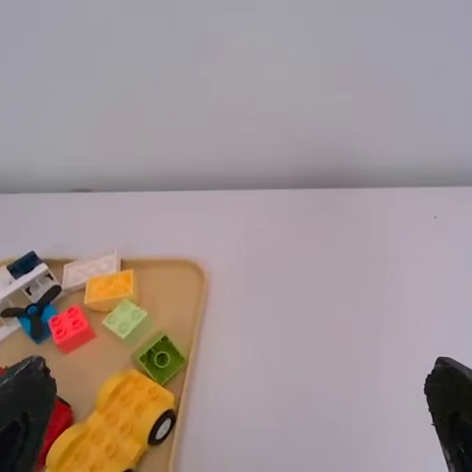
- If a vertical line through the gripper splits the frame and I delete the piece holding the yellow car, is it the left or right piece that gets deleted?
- Left
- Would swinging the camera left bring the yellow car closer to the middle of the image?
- Yes
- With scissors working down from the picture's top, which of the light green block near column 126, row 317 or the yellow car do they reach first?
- The light green block
